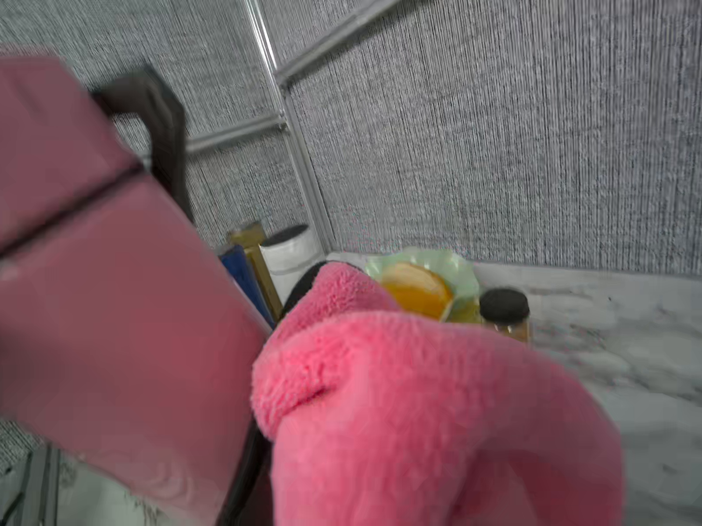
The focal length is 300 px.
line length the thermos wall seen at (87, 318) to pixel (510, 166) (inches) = 24
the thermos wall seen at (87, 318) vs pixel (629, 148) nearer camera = thermos wall seen at (87, 318)
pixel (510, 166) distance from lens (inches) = 21
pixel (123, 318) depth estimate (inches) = 2
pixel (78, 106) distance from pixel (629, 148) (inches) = 23
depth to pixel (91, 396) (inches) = 2
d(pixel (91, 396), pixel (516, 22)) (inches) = 23
